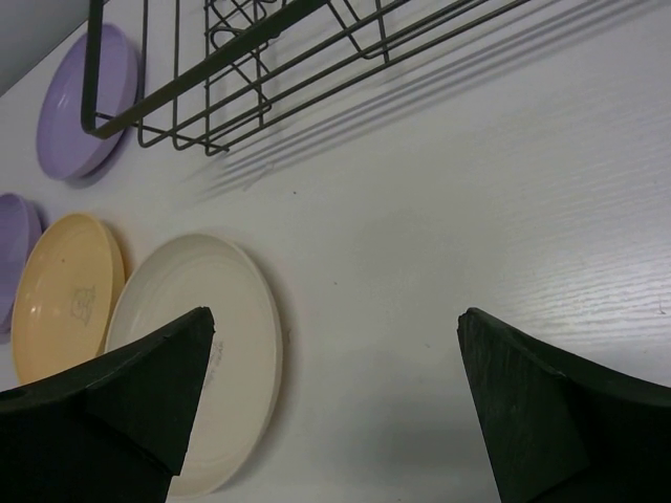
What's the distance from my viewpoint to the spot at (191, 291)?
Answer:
346 mm or so.
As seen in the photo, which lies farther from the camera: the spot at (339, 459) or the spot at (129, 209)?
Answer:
That would be the spot at (129, 209).
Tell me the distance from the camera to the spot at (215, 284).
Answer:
333 mm from the camera.
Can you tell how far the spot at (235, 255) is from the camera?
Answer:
Around 314 mm.
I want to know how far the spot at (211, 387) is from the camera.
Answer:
It's roughly 320 mm from the lens.
